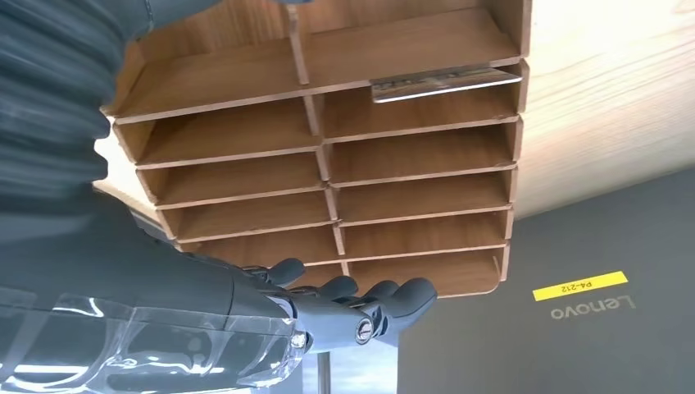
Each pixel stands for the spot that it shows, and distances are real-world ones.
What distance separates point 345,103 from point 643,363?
11.11 inches

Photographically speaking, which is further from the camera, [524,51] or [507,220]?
[507,220]

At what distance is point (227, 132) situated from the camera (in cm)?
19.8

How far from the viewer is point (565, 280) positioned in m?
0.325

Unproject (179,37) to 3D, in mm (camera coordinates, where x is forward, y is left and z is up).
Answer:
(203, 97, 95)

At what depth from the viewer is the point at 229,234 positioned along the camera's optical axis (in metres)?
0.216

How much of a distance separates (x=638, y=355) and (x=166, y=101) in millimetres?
359

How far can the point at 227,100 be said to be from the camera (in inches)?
6.77

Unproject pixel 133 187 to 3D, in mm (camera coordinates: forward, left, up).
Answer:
(351, 214, 14)

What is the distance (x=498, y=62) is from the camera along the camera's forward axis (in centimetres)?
16.1

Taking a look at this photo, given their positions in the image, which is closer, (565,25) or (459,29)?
(459,29)

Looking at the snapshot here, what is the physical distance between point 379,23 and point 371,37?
1.6 centimetres

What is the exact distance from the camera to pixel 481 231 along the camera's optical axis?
0.722ft

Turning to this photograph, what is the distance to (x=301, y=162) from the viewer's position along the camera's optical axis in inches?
8.26

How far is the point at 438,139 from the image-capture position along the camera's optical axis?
0.205m

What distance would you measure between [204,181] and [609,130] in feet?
1.117

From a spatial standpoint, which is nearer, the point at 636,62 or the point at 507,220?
the point at 507,220
